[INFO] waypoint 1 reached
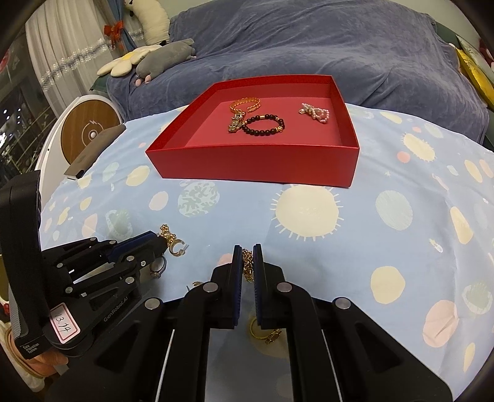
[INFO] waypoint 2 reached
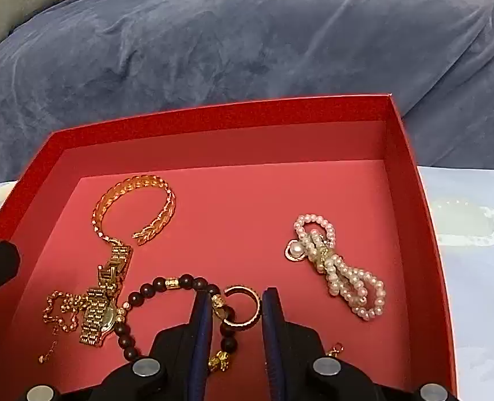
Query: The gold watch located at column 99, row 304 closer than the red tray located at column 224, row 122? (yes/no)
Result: Yes
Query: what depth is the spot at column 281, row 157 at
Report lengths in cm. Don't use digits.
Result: Twenty-three centimetres
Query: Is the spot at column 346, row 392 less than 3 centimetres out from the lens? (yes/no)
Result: No
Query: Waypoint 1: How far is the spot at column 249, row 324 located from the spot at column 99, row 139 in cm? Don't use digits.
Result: Sixty centimetres
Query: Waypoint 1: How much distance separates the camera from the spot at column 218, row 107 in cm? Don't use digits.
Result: Thirty-six centimetres
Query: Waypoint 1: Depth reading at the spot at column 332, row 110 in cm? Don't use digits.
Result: Twenty-seven centimetres
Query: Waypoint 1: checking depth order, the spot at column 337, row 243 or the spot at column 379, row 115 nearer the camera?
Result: The spot at column 337, row 243
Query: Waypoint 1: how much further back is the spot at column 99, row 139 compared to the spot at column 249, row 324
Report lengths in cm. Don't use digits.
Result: Thirty centimetres
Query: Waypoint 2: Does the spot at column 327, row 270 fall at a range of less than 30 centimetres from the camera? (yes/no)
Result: Yes
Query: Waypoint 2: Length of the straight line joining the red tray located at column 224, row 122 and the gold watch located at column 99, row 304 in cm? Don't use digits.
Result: Thirteen centimetres
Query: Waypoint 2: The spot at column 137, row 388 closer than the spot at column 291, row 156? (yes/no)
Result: Yes
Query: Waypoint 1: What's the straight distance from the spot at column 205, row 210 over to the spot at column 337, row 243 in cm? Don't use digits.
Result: Thirteen centimetres
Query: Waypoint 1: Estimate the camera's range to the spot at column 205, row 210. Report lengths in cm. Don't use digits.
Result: Twenty centimetres
